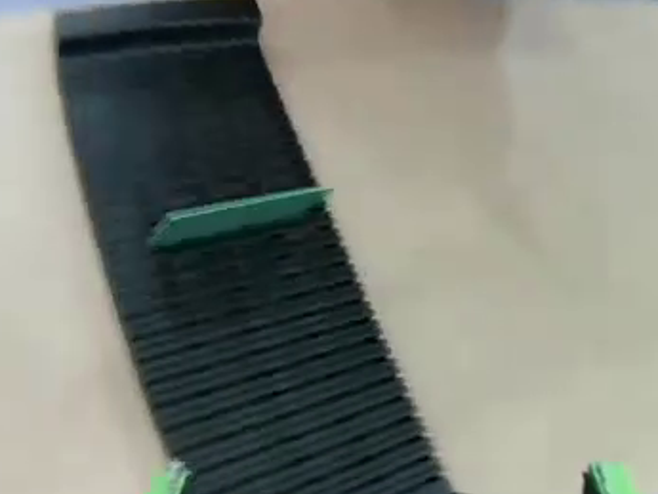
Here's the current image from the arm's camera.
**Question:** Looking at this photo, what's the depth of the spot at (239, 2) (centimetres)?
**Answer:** The depth is 58.3 centimetres.

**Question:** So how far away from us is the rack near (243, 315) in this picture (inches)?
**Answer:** 18.8 inches or so.

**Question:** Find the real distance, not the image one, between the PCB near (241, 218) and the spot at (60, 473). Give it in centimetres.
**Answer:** Roughly 21.2 centimetres.

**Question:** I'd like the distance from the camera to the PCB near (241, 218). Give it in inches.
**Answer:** The camera is 19.1 inches from the PCB near (241, 218).

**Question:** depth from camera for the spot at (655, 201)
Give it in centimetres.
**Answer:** 73.7 centimetres from the camera.

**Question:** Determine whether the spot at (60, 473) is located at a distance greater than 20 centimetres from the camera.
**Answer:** yes

